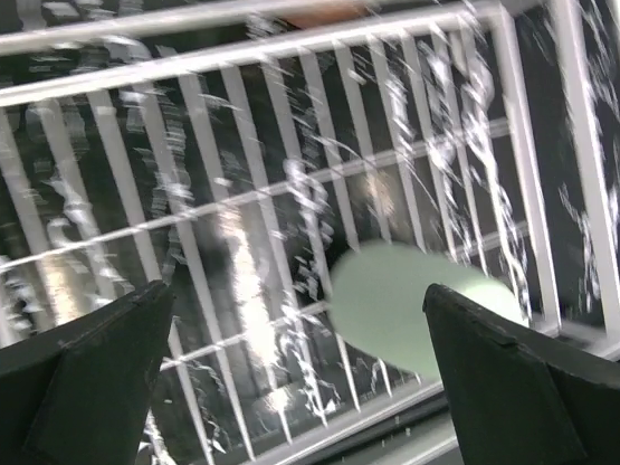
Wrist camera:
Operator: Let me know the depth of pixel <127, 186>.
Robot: About 29.3 cm from the camera.
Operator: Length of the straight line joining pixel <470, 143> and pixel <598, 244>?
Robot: Close to 13.3 cm.
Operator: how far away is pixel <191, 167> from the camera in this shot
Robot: 30.6 cm.
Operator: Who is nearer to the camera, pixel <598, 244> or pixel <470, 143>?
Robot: Pixel <598, 244> sits closer.
